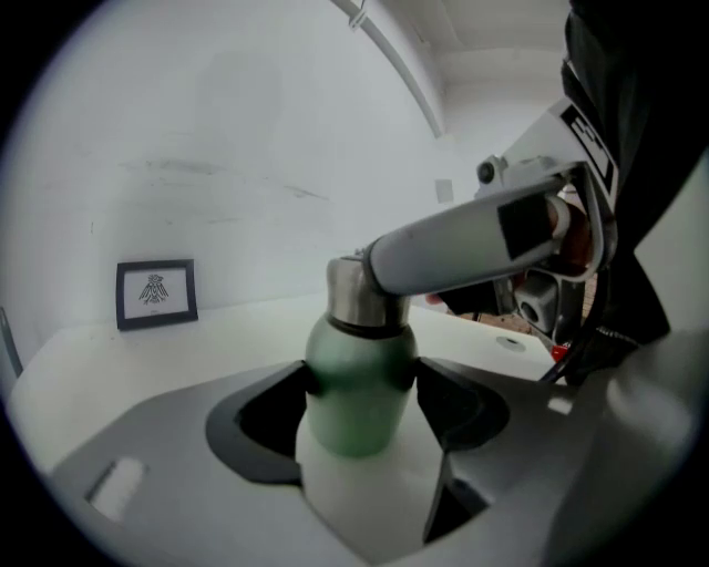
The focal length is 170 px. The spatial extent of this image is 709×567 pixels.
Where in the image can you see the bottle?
[357, 366]

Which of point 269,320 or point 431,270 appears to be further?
point 269,320

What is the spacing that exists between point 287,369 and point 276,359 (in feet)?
0.428

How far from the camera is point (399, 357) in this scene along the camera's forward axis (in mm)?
90

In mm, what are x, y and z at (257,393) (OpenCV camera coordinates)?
(-45, 51, 62)

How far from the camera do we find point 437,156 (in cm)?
128.0

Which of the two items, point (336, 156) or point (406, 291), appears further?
point (336, 156)

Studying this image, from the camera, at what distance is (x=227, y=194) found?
268mm

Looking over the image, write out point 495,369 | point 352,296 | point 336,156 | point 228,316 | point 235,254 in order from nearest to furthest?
point 352,296, point 495,369, point 228,316, point 235,254, point 336,156

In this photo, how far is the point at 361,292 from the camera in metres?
0.084

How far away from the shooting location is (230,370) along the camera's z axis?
6.17 inches

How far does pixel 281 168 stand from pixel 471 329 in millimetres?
586

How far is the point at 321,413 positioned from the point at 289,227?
1.325 ft

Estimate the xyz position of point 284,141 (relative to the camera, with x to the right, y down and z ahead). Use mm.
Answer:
(-177, -348, 321)

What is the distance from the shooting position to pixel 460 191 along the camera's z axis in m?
1.375

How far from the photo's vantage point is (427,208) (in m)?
1.183

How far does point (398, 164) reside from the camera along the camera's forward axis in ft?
2.450

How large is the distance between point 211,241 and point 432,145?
1.720 m
